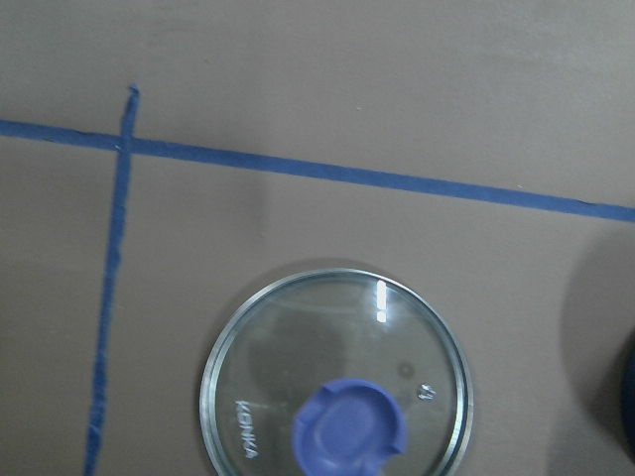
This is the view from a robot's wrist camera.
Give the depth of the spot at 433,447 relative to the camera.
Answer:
~0.308 m
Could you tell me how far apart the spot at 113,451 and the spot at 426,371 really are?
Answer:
~0.209 m
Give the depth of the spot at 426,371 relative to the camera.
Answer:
~0.307 m
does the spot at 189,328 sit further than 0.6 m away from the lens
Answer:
No
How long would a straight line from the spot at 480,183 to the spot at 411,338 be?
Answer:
~0.113 m
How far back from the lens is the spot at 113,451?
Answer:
~0.294 m
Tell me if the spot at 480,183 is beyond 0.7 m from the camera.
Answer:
No
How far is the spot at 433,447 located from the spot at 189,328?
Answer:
~0.180 m
